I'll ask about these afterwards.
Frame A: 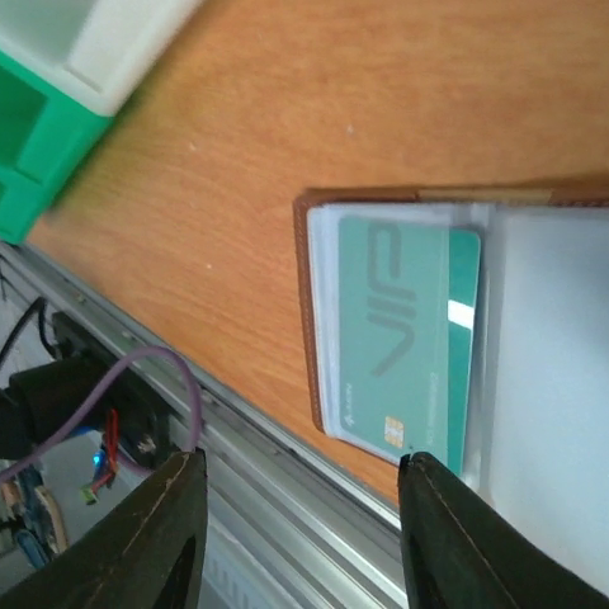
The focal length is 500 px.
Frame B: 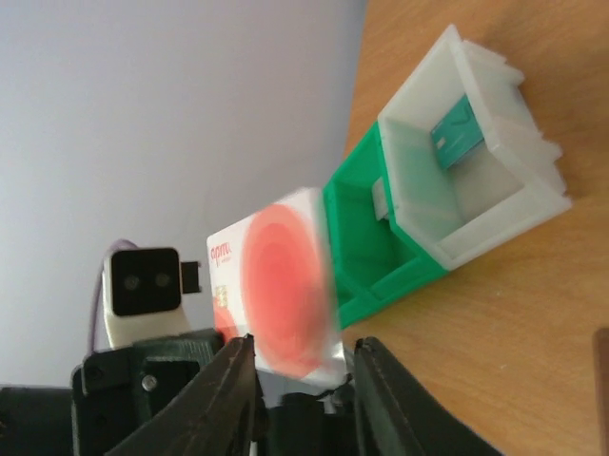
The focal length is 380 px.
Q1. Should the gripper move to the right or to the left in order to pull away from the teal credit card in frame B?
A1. left

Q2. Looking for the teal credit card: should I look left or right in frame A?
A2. right

